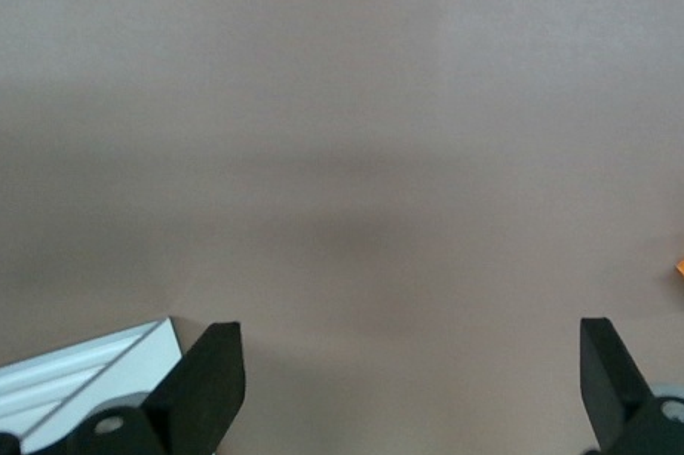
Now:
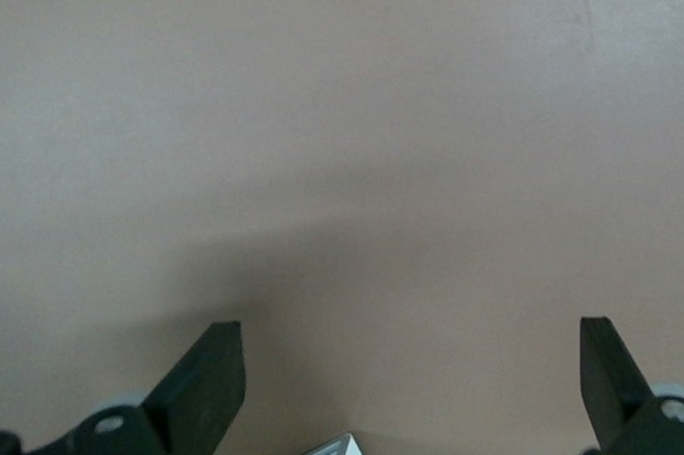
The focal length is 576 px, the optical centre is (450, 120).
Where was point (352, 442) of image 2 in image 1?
[166, 326]
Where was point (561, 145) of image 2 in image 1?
[401, 95]
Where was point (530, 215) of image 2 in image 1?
[362, 152]
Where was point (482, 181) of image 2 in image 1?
[326, 113]
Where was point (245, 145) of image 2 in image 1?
[119, 41]
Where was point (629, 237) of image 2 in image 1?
[447, 189]
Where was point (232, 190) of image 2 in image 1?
[100, 79]
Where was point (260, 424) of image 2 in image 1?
[90, 295]
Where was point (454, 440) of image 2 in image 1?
[261, 340]
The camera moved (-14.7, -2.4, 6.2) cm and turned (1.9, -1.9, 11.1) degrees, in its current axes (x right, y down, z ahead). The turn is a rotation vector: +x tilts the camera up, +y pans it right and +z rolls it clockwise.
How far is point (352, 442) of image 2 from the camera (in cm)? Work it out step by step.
Match in image 1: (166, 326)
Lens distortion: small
Without the rotation = (166, 326) rotated by (-1.9, 1.9, -11.1) degrees = (232, 394)
Disparity in x = 232 - 352 = -120 px
Pixels from centre = 232 - 450 = -218 px
Depth = (focal length × move right - pixels from centre × move ahead) / disparity = (576 × (-14.7) - (-218) × 6.2) / (-120) = (-8467.2 - (-1351.6)) / (-120) = -7115.6 / (-120) = 59.3 cm
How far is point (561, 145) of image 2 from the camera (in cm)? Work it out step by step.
Match in image 1: (401, 95)
Lens distortion: small
Without the rotation = (401, 95) rotated by (-1.9, 1.9, -11.1) degrees = (418, 122)
Disparity in x = 418 - 561 = -143 px
Pixels from centre = 418 - 450 = -32 px
Depth = (focal length × move right - pixels from centre × move ahead) / disparity = (576 × (-14.7) - (-32) × 6.2) / (-143) = (-8467.2 - (-198.4)) / (-143) = -8268.8 / (-143) = 57.8 cm
